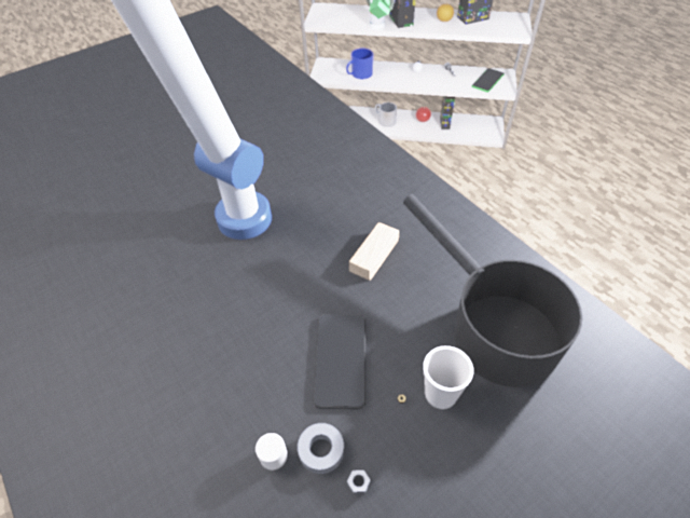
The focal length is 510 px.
The nearer to the camera, of the block at (x=373, y=250) and the cylinder at (x=271, y=451), is the cylinder.
The cup at (x=445, y=375) has a depth from the camera of 75.8 centimeters.
The range from the camera to the pot at (x=509, y=313) is 84.1 centimeters.
Pixel (x=406, y=204) sits 84.7 centimeters from the camera.
From the block at (x=373, y=250) to the cup at (x=445, y=375) it is 25.3 centimeters.
